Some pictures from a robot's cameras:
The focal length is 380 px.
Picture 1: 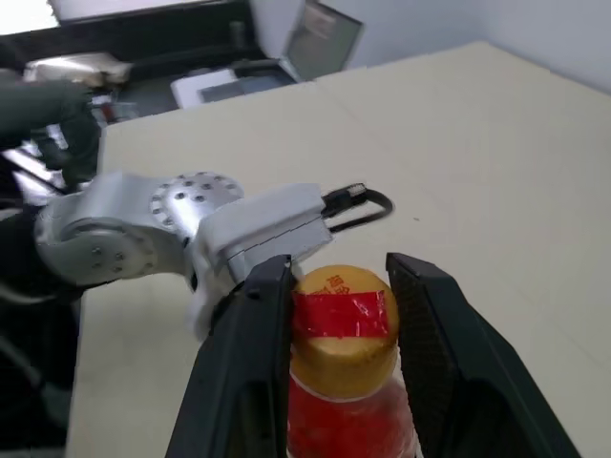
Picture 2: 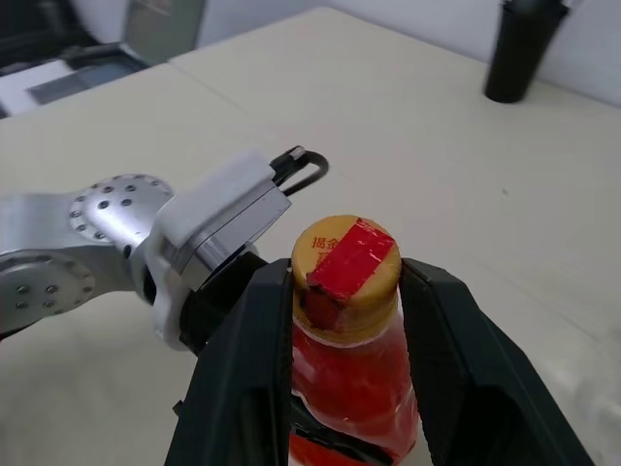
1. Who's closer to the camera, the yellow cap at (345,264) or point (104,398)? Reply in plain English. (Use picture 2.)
The yellow cap at (345,264), by the look of it.
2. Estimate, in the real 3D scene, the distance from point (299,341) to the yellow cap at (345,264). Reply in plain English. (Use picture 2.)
Roughly 3 centimetres in a straight line.
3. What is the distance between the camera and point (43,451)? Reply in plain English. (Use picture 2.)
Looks like 26 centimetres.
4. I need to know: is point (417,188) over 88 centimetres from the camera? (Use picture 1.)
No
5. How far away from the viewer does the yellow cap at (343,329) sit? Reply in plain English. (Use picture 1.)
Somewhere near 9 centimetres.
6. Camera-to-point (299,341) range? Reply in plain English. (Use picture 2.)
Around 11 centimetres.
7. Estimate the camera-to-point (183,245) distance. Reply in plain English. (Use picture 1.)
About 20 centimetres.
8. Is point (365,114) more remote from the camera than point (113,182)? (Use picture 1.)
Yes
